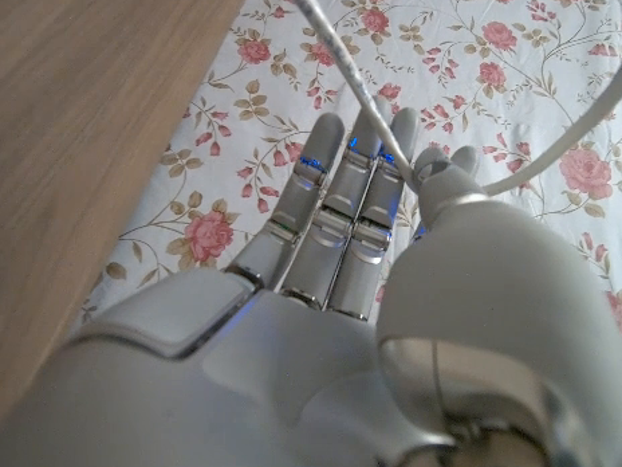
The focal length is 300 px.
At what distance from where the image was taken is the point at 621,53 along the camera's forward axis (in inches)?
18.77

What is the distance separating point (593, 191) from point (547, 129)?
0.376ft

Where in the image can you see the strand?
[355,81]

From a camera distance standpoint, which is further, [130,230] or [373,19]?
[373,19]

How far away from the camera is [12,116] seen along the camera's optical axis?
0.257 m

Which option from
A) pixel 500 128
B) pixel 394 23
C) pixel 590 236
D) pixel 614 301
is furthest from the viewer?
pixel 394 23

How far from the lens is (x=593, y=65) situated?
466 millimetres

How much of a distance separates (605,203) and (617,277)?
10.5 cm

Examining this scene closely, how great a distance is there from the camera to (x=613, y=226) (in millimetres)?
372

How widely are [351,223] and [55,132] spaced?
0.293 metres

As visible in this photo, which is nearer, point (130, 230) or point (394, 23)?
point (130, 230)

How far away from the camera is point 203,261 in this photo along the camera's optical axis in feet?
1.277

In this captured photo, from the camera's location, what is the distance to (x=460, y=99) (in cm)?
46.1

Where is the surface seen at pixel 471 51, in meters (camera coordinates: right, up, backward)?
(0.281, 0.294, -0.493)

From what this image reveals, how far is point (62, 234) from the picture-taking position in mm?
315

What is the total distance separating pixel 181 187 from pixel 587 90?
661 mm

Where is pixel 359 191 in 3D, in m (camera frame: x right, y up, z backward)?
(0.020, 0.016, -0.119)

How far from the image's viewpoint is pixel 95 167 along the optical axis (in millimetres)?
335
